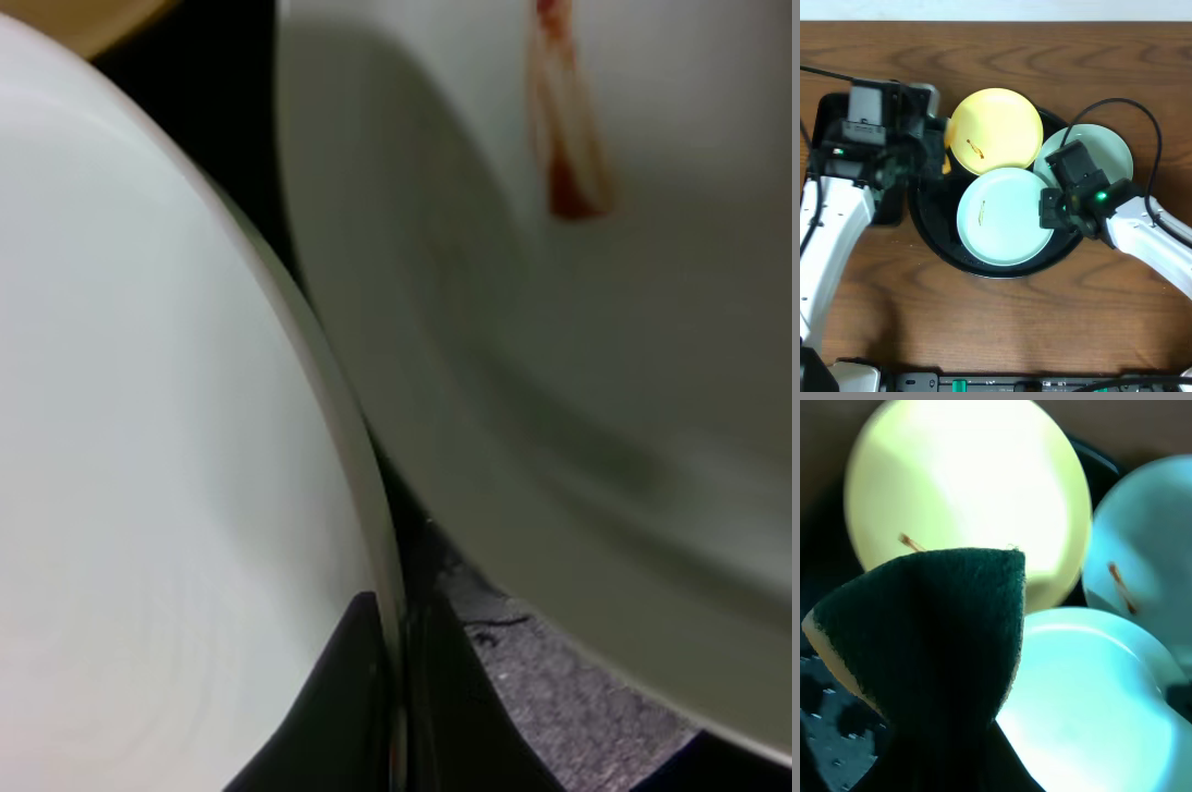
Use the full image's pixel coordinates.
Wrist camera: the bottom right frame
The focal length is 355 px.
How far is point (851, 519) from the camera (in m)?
0.23
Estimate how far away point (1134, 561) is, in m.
0.31
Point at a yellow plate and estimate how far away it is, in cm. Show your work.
Pixel: (967, 488)
Endpoints: (849, 459), (1090, 522)
Apparent size = sqrt((1090 - 849)**2 + (522 - 459)**2) = 249 px
Physical size ~ 18.6 cm
Depth = focal length * physical size / apparent size = 355 * 18.6 / 249 = 26.5 cm
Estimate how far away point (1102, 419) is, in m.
0.34
